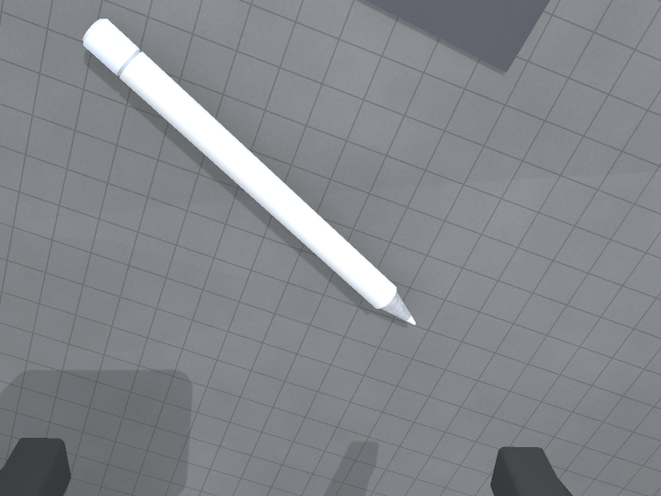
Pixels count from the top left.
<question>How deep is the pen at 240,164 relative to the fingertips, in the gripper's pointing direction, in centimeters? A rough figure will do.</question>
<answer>About 6 centimeters.</answer>
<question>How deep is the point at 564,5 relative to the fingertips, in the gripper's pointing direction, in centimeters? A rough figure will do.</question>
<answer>About 7 centimeters.</answer>
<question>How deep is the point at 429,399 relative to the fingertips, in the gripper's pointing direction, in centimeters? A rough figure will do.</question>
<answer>About 7 centimeters.</answer>
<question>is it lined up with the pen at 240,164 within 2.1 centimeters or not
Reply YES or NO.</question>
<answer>NO.</answer>
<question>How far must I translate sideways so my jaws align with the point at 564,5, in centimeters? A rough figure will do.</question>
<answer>Right 7 centimeters.</answer>
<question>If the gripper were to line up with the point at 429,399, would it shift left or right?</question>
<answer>Right.</answer>
